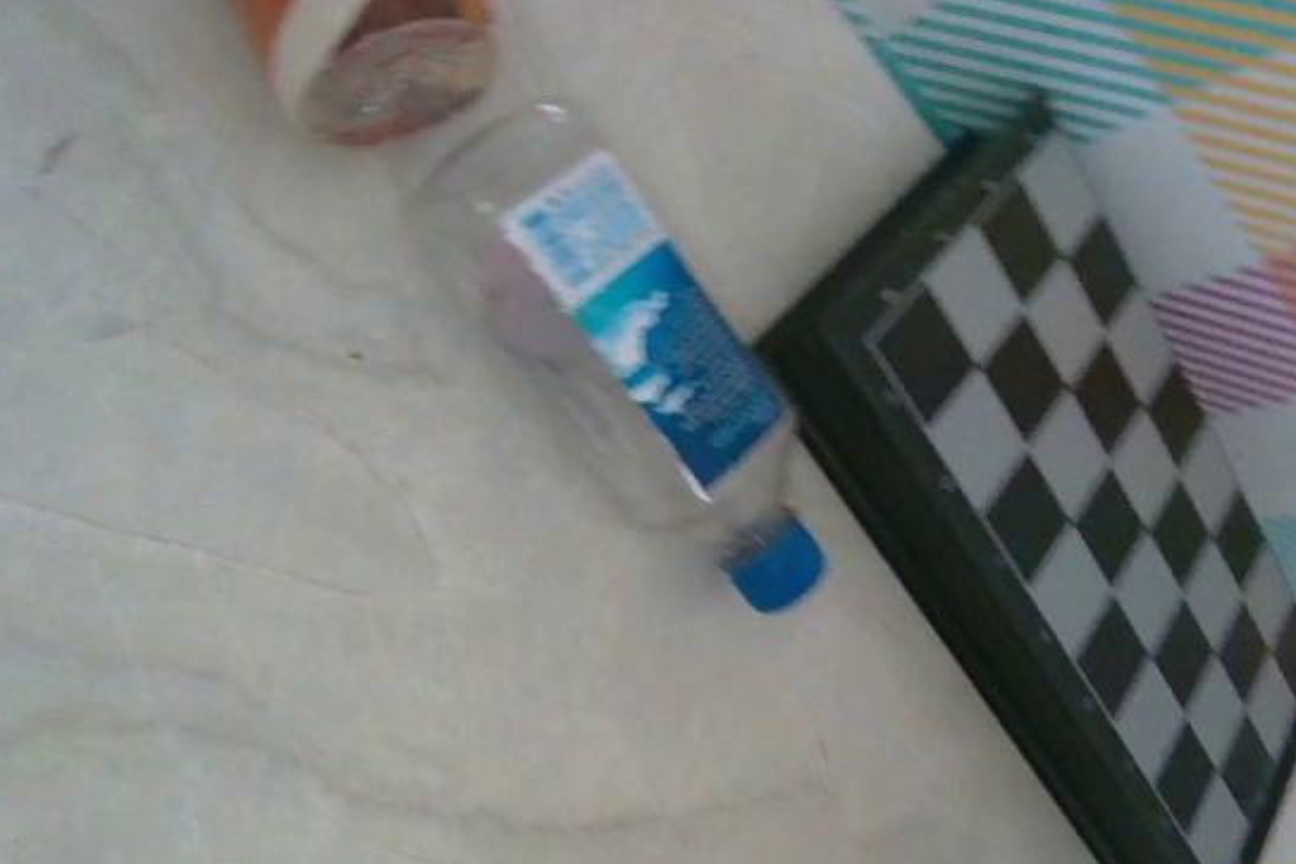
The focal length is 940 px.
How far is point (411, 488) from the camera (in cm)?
27.0
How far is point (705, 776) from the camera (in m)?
0.323
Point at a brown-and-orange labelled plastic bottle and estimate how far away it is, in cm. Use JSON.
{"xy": [366, 68], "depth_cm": 21.8}
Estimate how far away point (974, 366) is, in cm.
35.5
